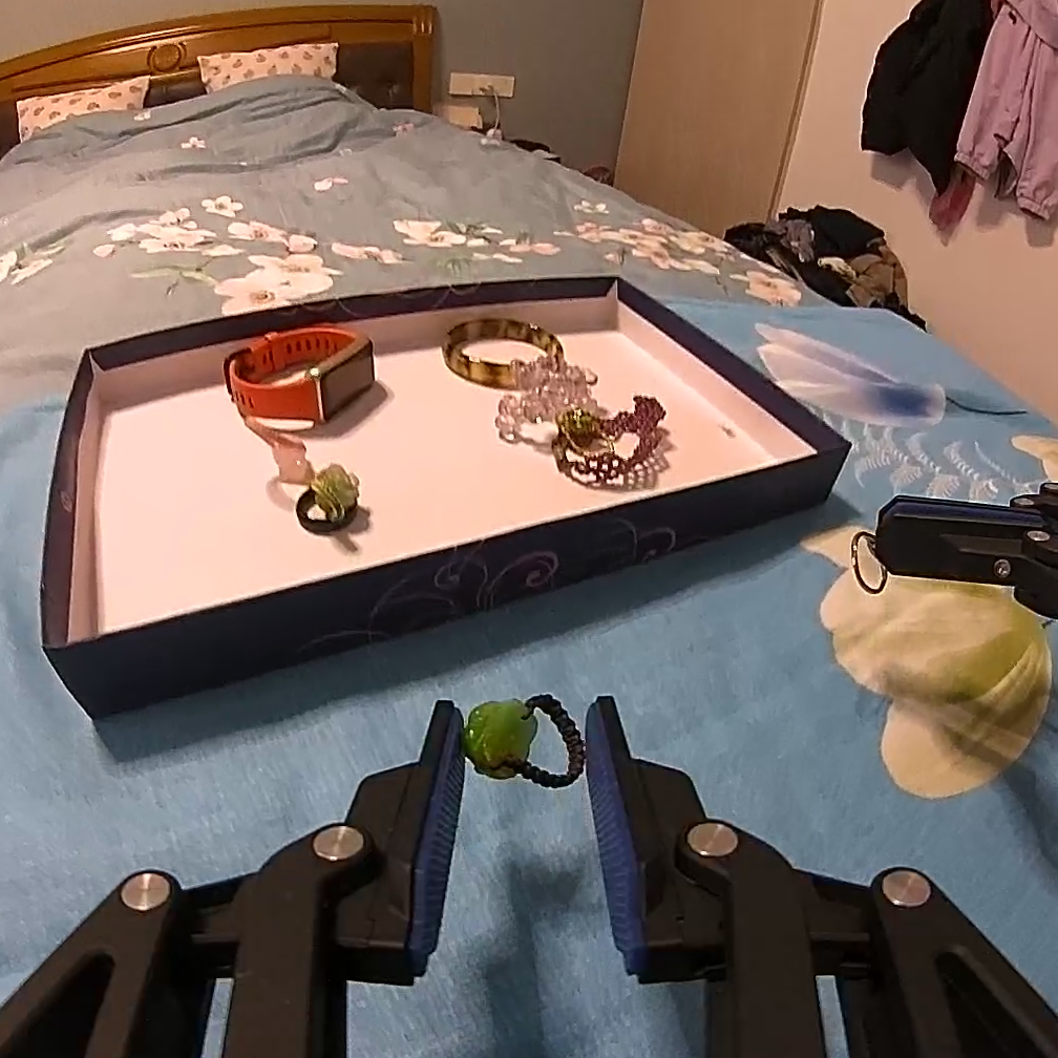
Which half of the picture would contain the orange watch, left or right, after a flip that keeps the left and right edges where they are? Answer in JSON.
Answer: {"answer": "left"}
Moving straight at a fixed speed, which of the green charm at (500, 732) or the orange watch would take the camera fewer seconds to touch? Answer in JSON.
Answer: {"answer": "the green charm"}
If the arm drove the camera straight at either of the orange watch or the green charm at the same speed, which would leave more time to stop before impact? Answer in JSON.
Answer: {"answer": "the orange watch"}
